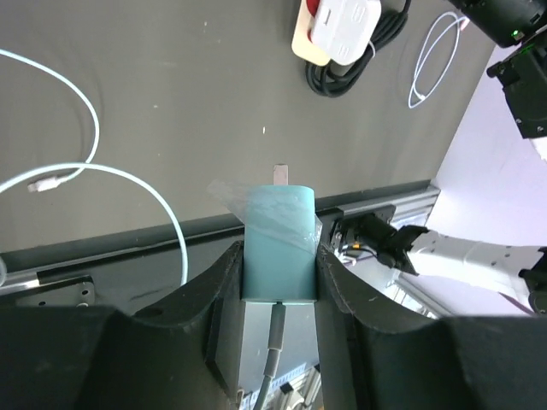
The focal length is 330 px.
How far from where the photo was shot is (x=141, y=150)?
34.3 centimetres

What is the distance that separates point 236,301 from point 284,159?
0.375 m

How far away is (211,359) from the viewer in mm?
76

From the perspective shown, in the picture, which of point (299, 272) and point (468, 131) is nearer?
point (299, 272)

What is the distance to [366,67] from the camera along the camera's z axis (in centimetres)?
48.3

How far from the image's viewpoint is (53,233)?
33.0cm

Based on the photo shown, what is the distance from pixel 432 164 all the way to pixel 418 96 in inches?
9.23

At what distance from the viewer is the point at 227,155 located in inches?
16.21

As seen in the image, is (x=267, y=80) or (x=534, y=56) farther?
(x=267, y=80)

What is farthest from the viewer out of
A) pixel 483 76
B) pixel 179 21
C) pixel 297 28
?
pixel 483 76

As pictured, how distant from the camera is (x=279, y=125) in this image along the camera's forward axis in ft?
1.436

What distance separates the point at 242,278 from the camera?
12.7cm

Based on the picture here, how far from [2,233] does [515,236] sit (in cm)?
92.5

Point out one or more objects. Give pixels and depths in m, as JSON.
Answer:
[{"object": "metal prong", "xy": [280, 175], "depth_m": 0.147}, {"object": "white plug", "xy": [344, 24], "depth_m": 0.307}, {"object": "teal plug", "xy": [278, 243], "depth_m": 0.126}]

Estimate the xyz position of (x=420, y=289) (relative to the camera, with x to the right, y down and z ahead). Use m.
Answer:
(0.405, 0.237, 0.940)

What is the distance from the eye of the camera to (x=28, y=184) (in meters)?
0.296

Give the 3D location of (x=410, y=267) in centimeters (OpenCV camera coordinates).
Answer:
(23.2, 10.9, 58.0)

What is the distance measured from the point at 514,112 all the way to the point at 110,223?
40.0 cm
